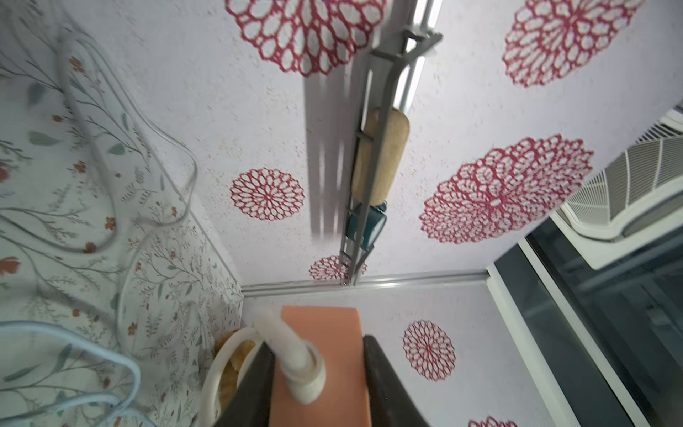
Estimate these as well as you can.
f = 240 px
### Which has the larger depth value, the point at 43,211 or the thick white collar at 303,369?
the point at 43,211

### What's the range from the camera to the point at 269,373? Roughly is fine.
around 72 mm

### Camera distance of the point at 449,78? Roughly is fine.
around 374 mm

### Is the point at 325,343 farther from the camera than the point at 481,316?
no

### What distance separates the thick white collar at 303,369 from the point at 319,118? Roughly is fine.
around 399 mm

